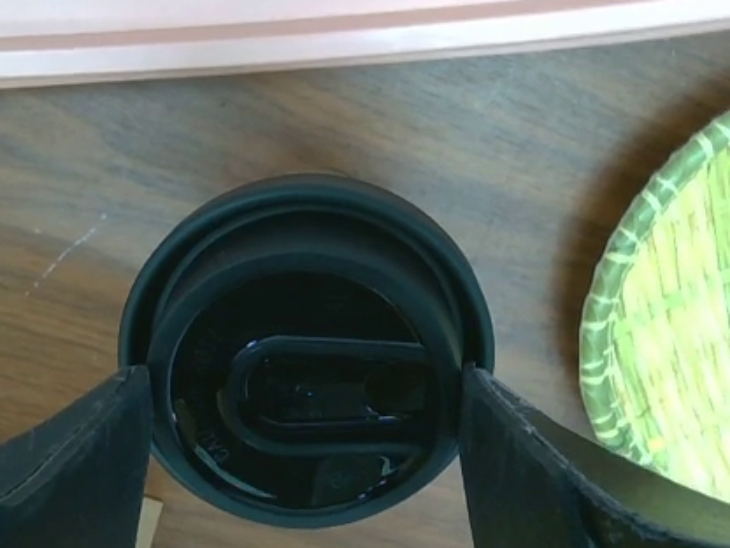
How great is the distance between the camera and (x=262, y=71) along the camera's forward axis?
0.228 metres

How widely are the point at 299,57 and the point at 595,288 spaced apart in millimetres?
125

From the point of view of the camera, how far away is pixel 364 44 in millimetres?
196

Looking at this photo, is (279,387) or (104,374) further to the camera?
(104,374)

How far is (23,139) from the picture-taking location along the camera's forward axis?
8.98 inches

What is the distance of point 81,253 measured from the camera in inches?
9.55

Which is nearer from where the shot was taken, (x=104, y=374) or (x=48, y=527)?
(x=48, y=527)

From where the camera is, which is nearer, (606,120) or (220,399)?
(220,399)

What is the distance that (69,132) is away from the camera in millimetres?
229

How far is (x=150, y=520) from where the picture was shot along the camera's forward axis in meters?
0.280

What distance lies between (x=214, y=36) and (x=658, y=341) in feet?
0.609

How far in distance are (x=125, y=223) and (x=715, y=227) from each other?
204 millimetres

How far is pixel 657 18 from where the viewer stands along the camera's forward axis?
7.89 inches

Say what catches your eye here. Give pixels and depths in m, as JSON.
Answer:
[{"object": "takeout coffee", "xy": [307, 454], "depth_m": 0.157}]

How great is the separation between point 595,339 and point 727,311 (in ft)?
0.180

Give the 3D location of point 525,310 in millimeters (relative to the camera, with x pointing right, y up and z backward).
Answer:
(60, -14, -264)

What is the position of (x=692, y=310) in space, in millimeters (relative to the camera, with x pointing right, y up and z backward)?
(117, -13, -256)

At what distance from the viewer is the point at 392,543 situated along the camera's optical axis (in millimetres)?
294
